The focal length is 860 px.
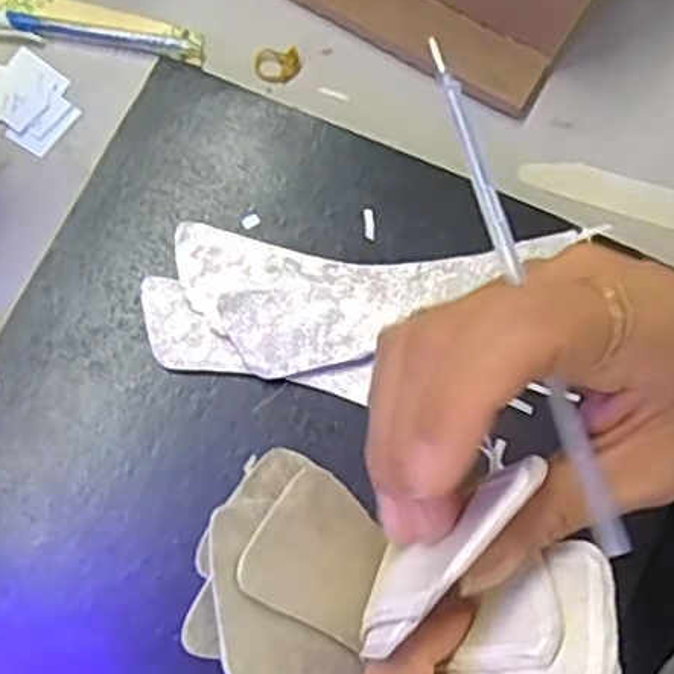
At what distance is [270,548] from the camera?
0.212 metres

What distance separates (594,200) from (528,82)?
0.067m

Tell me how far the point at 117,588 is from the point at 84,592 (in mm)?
15

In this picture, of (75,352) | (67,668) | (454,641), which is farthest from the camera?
(75,352)

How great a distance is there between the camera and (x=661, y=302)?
0.650 feet

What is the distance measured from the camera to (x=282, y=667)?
8.27 inches

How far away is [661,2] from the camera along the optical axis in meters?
0.478

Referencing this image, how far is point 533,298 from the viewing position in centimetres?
17.9

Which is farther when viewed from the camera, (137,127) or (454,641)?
(137,127)

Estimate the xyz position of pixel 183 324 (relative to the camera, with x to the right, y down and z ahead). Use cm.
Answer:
(-7.1, -0.5, 39.3)

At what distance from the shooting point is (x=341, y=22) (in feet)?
1.526

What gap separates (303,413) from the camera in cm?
38.8

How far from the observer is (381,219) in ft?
1.359

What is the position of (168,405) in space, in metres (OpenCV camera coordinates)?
(-0.077, 0.031, 0.386)

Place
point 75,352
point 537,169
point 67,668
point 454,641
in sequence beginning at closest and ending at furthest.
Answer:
point 454,641, point 67,668, point 75,352, point 537,169

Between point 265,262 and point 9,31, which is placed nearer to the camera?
point 265,262

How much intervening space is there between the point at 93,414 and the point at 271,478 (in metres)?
0.178

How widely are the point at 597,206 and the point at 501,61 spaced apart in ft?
0.284

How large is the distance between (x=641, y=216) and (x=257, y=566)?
0.311 m

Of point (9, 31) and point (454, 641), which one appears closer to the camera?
point (454, 641)

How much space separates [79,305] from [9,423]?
63mm

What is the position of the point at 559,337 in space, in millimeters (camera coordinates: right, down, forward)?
(44, 0, 177)

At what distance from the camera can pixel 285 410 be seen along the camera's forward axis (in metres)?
0.387
